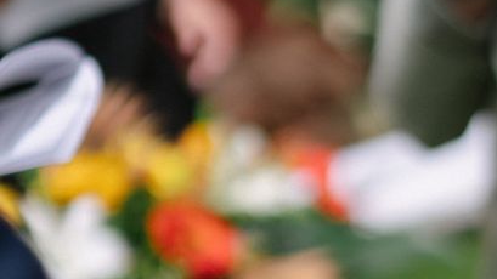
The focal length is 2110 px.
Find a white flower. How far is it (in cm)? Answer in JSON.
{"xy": [77, 244], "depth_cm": 203.4}
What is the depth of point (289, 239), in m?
2.10
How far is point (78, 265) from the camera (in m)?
2.02
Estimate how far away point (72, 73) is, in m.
1.34
